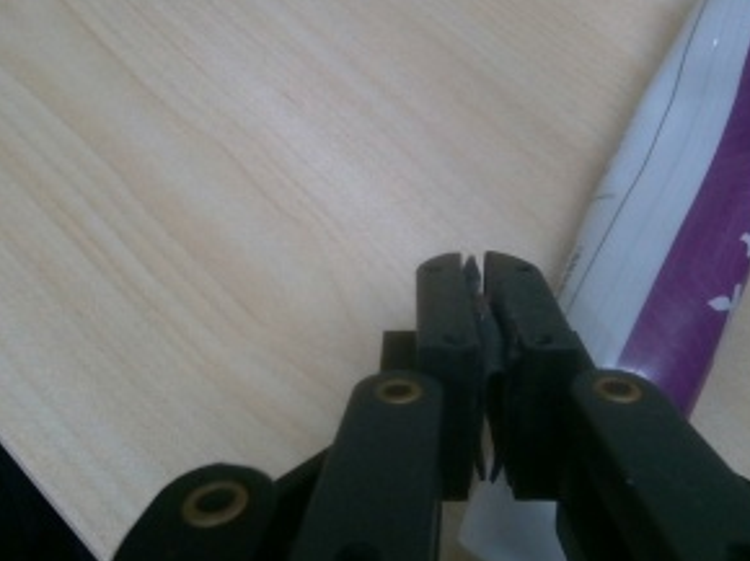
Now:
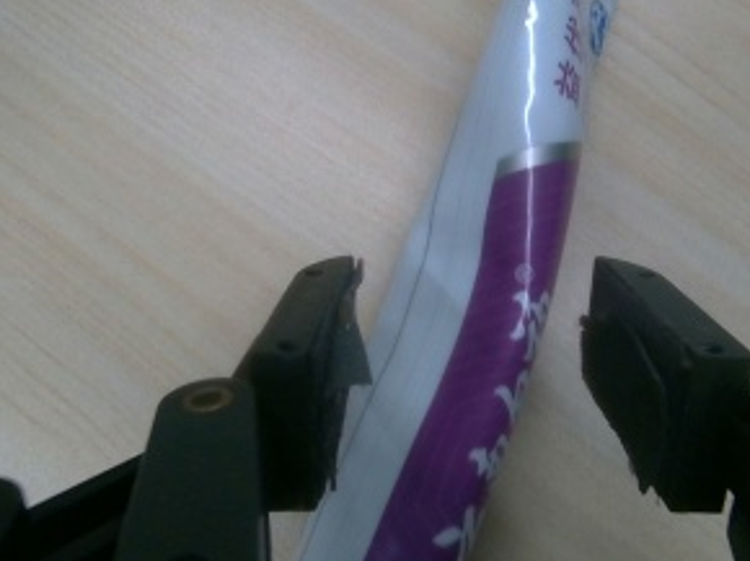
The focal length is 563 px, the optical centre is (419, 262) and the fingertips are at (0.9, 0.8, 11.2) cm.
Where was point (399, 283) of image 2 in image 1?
[637, 131]
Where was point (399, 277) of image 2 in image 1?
[636, 128]
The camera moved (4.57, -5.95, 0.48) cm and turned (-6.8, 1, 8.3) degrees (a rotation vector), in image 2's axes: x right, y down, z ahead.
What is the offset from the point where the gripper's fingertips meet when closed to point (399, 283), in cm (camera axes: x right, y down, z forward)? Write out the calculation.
In image 1: (637, 131)
Lens distortion: small
Without the rotation = (637, 131) rotated by (6.8, -1, -8.3) degrees = (607, 29)
Shift in y = 29 - 283 = -254 px
Pixels from centre = 29 - 262 = -233 px
Depth = (focal length * move down - pixels from centre * move ahead) / shift = (563 * (-5.95) - (-233) * 0.48) / (-254) = (-3349.85 - (-111.84)) / (-254) = -3238.01 / (-254) = 12.7 cm
Right of the camera = (x - centre x) * depth / focal length = (399 - 419) * 12.7 / 563 = -0.5 cm
Down from the camera = (y - centre y) * depth / focal length = (283 - 262) * 12.7 / 563 = 0.5 cm
From the fingertips = (right, down, depth) - fingertips = (-0.5, 0.5, 12.7) - (0.9, 0.8, 11.2) = (-1.4, -0.3, 1.5) cm
Would closing now pinch that exact spot? no
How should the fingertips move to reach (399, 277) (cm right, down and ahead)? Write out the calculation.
In image 1: (636, 128)
Lens distortion: small
Without the rotation = (636, 128) rotated by (6.8, -1, -8.3) degrees = (606, 26)
Shift in y = 26 - 277 = -251 px
Pixels from centre = 26 - 262 = -236 px
Depth = (focal length * move down - pixels from centre * move ahead) / shift = (563 * (-5.95) - (-236) * 0.48) / (-251) = (-3349.85 - (-113.28)) / (-251) = -3236.57 / (-251) = 12.9 cm
Right of the camera = (x - centre x) * depth / focal length = (399 - 419) * 12.9 / 563 = -0.5 cm
Down from the camera = (y - centre y) * depth / focal length = (277 - 262) * 12.9 / 563 = 0.3 cm
From the fingertips = (right, down, depth) - fingertips = (-0.5, 0.3, 12.9) - (0.9, 0.8, 11.2) = (-1.4, -0.5, 1.7) cm
Would closing now pinch that exact spot? no
